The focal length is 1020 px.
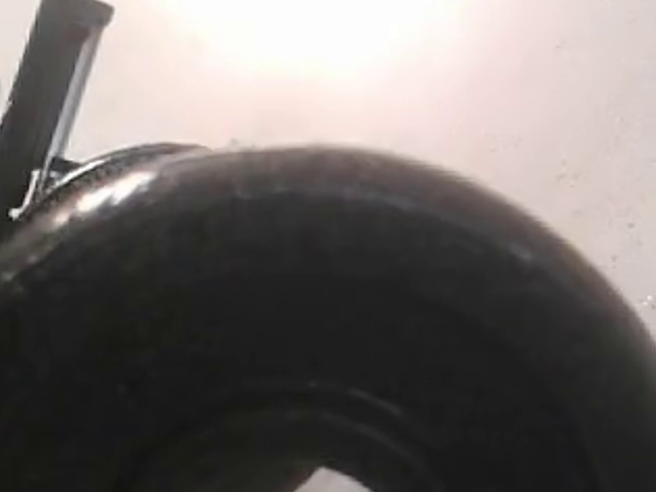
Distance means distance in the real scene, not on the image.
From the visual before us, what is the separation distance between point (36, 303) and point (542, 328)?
0.148 ft

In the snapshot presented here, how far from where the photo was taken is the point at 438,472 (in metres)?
0.094

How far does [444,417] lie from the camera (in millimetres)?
94

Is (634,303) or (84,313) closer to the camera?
(84,313)

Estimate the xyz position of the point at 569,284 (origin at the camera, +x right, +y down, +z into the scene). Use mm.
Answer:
(22, 4, 95)

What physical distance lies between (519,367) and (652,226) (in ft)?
1.019

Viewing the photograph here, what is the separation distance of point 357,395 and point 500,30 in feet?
1.324

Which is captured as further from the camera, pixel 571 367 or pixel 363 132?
pixel 363 132

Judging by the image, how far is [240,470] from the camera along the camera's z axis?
0.094 m

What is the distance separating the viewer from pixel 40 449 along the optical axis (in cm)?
9.1

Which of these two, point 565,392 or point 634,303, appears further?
point 634,303

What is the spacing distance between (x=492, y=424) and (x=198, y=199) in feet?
0.110

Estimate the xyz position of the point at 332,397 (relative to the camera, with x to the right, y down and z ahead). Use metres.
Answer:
(0.000, 0.014, 0.093)

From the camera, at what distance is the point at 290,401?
93 mm

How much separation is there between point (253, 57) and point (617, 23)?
8.16 inches

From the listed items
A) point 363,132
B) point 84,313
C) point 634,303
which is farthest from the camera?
point 363,132

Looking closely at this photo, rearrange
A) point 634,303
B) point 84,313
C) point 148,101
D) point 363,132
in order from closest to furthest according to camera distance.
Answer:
point 84,313 < point 634,303 < point 363,132 < point 148,101

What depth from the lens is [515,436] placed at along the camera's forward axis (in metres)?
0.094

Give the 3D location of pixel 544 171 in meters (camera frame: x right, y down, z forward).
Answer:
(0.087, -0.030, 0.422)

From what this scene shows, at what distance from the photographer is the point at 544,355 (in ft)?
0.307

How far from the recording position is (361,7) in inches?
21.20

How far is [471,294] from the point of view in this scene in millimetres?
92
